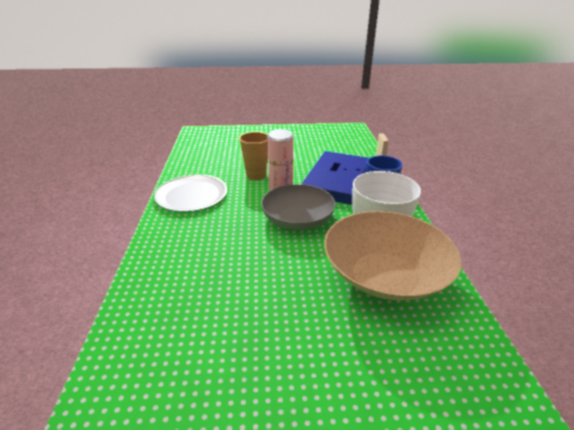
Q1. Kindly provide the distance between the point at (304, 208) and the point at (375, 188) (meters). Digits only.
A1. 0.15

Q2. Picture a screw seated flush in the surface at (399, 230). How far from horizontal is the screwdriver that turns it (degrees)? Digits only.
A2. 40

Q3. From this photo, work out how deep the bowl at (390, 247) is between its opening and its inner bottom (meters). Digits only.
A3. 0.05

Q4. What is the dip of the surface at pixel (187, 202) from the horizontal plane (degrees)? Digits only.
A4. 0

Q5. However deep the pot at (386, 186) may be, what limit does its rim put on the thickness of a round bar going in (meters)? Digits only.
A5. 0.12

